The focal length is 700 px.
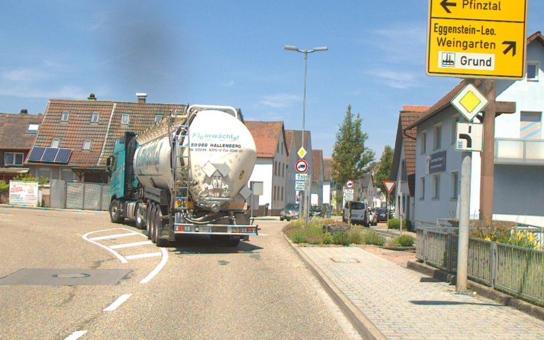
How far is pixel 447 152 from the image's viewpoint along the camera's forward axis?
35.3m

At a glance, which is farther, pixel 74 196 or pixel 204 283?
pixel 74 196

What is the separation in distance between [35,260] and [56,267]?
176 centimetres

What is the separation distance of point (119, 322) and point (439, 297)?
4.53 metres

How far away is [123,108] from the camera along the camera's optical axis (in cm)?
5738

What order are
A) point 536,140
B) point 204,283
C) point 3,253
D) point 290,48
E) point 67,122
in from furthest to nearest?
point 67,122
point 290,48
point 536,140
point 3,253
point 204,283

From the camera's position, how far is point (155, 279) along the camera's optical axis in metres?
13.0

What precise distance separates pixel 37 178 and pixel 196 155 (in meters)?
38.3

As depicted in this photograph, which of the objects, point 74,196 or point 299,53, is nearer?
point 299,53

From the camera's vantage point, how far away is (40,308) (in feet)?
31.7

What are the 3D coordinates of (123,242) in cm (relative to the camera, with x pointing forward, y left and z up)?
(2231, 473, -221)

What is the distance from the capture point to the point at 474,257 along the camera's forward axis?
11.0 meters

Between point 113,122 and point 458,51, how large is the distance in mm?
48313

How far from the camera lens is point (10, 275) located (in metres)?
13.6

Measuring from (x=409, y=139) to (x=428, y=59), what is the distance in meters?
37.4

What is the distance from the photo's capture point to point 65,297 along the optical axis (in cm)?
1070

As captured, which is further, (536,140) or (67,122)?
(67,122)

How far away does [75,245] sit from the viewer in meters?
20.9

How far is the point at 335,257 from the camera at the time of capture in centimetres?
1690

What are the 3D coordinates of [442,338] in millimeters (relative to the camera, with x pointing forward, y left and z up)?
(7107, -1747, -1645)

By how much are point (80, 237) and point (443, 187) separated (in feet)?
64.0

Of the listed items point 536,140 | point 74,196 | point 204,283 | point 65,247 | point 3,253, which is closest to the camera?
point 204,283

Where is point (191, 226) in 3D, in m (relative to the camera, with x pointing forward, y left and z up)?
(18.16, 2.09, -1.40)
